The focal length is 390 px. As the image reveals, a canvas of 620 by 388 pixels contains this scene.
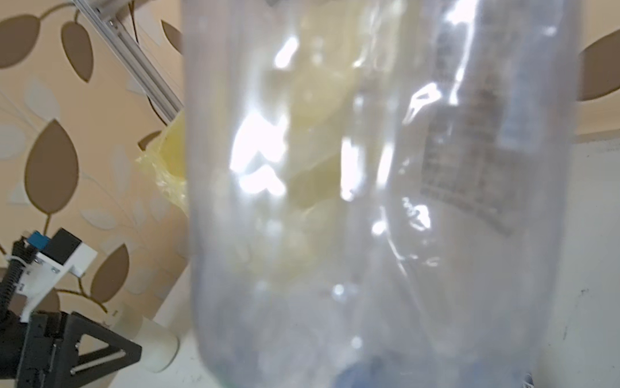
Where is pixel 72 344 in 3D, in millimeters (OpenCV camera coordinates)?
(-227, 135, 365)

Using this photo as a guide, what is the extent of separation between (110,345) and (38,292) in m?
0.088

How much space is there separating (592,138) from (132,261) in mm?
826

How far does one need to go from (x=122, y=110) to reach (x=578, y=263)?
2.662 feet

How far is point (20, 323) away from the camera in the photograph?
37.2 cm

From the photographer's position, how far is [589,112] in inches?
20.20

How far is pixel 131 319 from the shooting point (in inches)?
23.42

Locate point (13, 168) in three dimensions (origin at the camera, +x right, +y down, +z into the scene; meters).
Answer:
(-0.494, -0.037, 0.659)

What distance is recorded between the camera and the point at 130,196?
812mm

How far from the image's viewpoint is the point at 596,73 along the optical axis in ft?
1.587

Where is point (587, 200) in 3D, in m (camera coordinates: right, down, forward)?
(0.327, 0.009, 0.448)

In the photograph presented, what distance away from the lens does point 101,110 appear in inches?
30.45

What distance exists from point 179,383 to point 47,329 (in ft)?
0.891

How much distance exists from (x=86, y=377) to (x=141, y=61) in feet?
1.979

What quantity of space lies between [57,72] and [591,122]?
86.3cm

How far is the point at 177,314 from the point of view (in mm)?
716

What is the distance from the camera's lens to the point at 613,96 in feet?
1.612

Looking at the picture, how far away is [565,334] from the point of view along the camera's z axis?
0.362 meters
